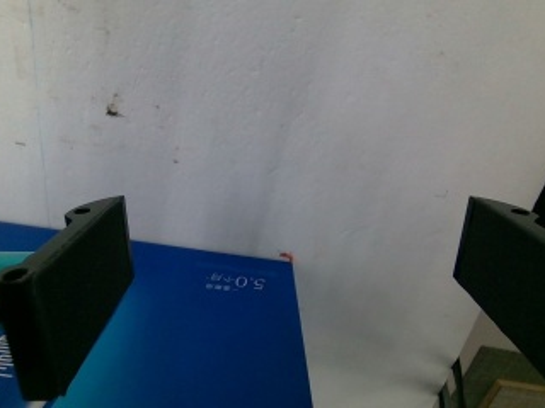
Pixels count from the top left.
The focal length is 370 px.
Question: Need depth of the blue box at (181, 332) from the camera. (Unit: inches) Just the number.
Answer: 6.7

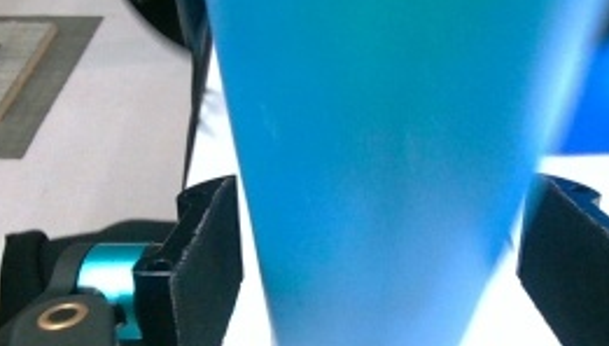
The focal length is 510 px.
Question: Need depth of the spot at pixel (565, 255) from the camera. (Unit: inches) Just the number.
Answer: 3.3

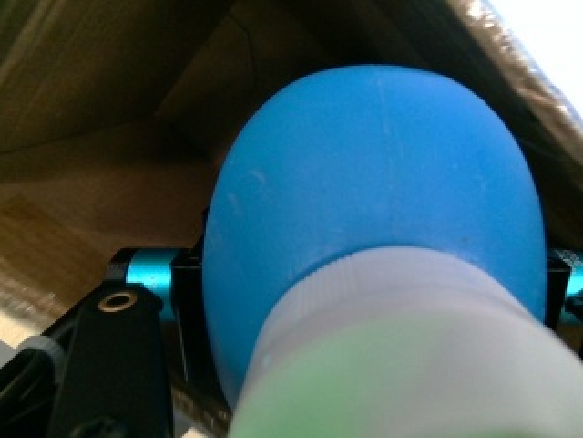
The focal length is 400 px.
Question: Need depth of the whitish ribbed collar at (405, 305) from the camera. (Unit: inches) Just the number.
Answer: 2.3

